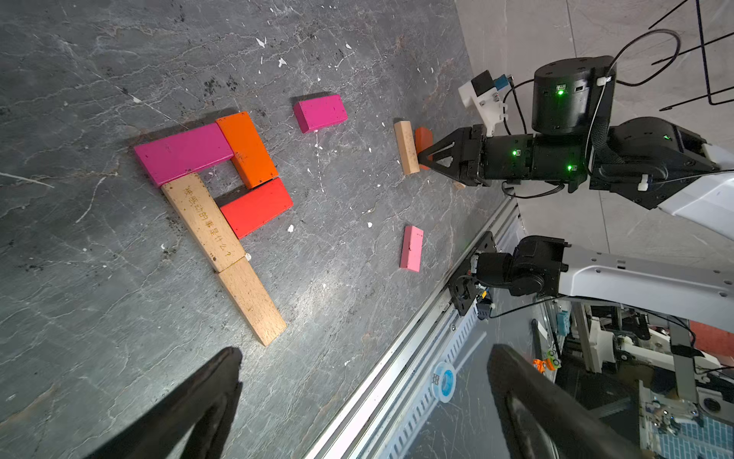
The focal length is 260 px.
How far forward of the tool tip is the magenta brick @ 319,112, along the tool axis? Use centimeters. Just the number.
23.9
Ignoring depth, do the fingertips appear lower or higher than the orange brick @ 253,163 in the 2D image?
lower
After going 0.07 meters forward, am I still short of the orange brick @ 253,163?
yes
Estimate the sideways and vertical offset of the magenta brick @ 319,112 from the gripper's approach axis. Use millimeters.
left 50, up 59
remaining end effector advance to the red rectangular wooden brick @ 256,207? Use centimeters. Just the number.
14.4
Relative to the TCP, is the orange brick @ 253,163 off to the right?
no
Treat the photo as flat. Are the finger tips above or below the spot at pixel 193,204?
below
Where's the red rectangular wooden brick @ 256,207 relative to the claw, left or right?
left
